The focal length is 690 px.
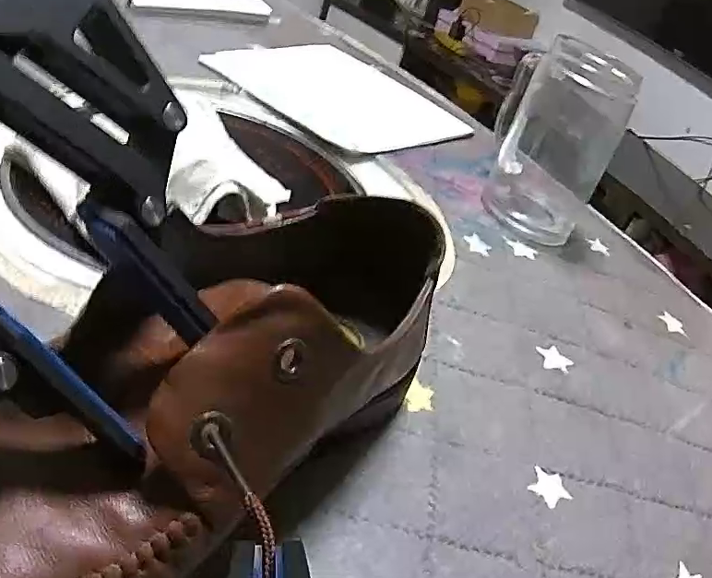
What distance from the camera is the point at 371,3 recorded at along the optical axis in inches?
104.24

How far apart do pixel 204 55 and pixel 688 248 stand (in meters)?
1.55

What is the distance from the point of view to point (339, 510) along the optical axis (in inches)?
9.77

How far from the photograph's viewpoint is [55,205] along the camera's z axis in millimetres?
349

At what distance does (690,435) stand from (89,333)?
334mm

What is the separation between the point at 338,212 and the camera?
0.27m

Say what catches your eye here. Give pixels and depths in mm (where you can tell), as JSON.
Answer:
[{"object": "brown lace", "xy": [257, 513]}, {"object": "brown shoe", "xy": [50, 523], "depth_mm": 156}, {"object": "starred table", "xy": [592, 421], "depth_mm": 343}]

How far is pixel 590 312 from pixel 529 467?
0.17 m

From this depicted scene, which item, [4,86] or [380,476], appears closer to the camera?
[4,86]

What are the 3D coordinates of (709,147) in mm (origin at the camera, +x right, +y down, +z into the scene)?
(1214, -517, 2113)

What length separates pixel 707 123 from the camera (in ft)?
6.89

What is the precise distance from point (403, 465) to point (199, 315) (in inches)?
5.21

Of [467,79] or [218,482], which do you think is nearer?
[218,482]

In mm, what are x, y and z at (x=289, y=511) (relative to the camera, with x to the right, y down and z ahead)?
(-24, 80, 240)

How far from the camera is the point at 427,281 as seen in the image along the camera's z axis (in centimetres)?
25.2

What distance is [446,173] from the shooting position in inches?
20.76

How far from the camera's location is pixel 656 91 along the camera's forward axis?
2.22 metres

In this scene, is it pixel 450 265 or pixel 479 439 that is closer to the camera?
pixel 479 439
